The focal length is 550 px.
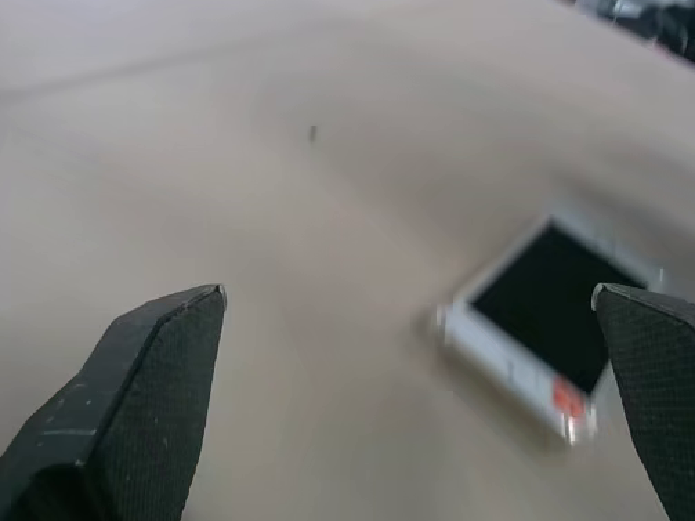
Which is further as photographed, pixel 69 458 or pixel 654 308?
pixel 654 308

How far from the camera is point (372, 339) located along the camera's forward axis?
0.170 metres

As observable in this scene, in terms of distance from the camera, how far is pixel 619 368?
9.0cm

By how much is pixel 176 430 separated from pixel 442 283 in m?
0.137

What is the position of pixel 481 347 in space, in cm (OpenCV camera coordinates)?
(4.4, 2.9, 17.6)

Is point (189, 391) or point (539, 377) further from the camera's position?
point (539, 377)

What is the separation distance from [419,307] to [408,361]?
25 mm

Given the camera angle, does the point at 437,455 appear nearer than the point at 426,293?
Yes

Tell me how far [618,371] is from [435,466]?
6.5cm

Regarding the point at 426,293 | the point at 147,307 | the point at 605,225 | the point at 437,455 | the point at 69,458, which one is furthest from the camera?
the point at 605,225

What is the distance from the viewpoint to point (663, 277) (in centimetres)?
24.2

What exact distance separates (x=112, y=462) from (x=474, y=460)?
0.362 ft

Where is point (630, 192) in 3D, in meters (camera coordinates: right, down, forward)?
(0.154, -0.037, 0.291)

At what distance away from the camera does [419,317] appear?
0.183 metres

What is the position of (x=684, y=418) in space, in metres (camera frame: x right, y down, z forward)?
(0.046, 0.021, 0.071)

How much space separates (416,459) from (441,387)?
0.029 meters

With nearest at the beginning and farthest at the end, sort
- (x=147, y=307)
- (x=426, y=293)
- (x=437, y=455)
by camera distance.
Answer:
1. (x=147, y=307)
2. (x=437, y=455)
3. (x=426, y=293)

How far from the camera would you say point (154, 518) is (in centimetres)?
6.8

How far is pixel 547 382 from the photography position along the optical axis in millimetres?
171

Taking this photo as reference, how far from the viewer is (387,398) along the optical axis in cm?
15.4

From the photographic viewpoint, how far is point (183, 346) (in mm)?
80

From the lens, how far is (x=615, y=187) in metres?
0.290

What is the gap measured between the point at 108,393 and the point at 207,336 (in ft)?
0.099
